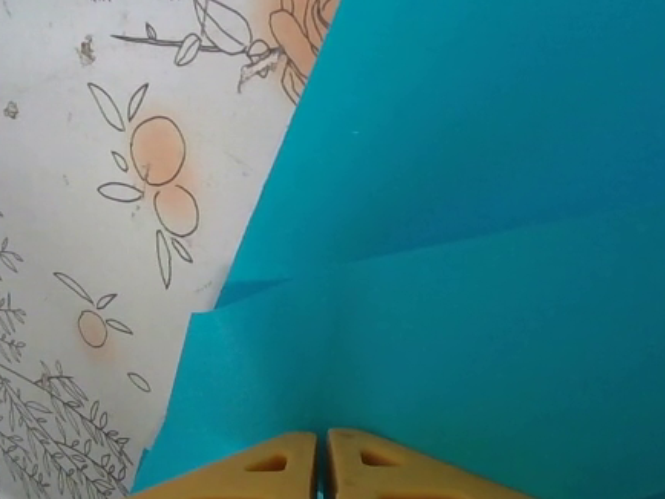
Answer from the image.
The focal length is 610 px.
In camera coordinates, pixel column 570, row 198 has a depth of 7 cm.
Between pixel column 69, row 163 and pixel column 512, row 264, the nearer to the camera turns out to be pixel column 512, row 264.
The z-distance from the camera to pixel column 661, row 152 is 6 cm.
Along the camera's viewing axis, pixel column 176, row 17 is 9 cm out.
